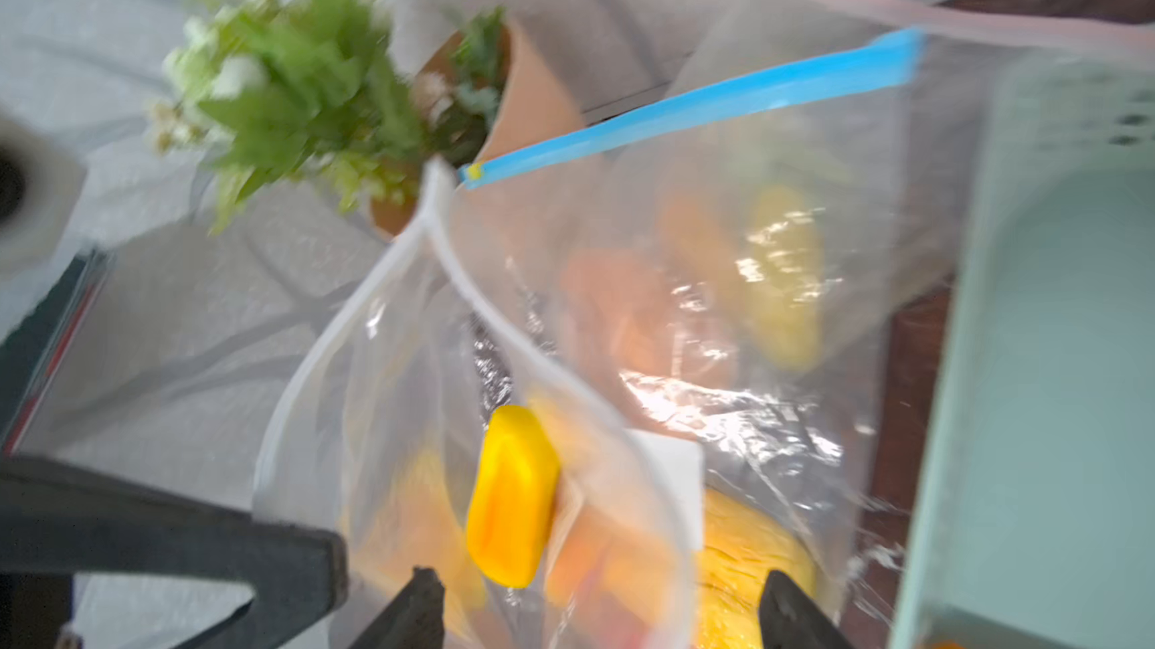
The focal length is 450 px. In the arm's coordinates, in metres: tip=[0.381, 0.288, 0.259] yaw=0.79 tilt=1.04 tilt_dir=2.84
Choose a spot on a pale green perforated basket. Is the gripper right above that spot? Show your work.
Pale green perforated basket: at (1082, 343)
Spot straight below the gripper: (848, 558)
Offset right in the picture: about 0.131 m
Offset up in the picture: about 0.100 m
Picture right, in the arm's axes = (cos(yaw), sin(yaw)) = (cos(0.79), sin(0.79)) = (0.704, 0.710)
Picture up, in the arm's axes = (-sin(yaw), cos(yaw)) = (-0.710, 0.704)
Move = offset right * picture right + offset up * picture up = 0.131 * (0.704, 0.710) + 0.100 * (-0.710, 0.704) = (0.021, 0.163) m
Target = tip + move = (0.381, 0.288) + (0.021, 0.163) = (0.402, 0.451) m
Distance to move = sqrt(0.021^2 + 0.163^2) = 0.164 m
Lined up (within 0.02 m)? 0.164 >= 0.02, so no
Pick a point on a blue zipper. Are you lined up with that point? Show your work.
Blue zipper: at (696, 101)
Spot straight below the gripper: (848, 558)
Offset right in the picture: about 0.016 m, ignoring height (the point only appears left of the landing spot because of the viewpoint)
Offset up in the picture: about 0.154 m
Picture right, in the arm's axes = (cos(yaw), sin(yaw)) = (cos(0.79), sin(0.79)) = (0.704, 0.710)
Picture up, in the arm's axes = (-sin(yaw), cos(yaw)) = (-0.710, 0.704)
Move = offset right * picture right + offset up * picture up = 0.016 * (0.704, 0.710) + 0.154 * (-0.710, 0.704) = (-0.098, 0.120) m
Target = tip + move = (0.381, 0.288) + (-0.098, 0.120) = (0.283, 0.408) m
Distance to move = sqrt((-0.098)^2 + 0.120^2) = 0.155 m
Lined up (within 0.02 m)? 0.155 >= 0.02, so no
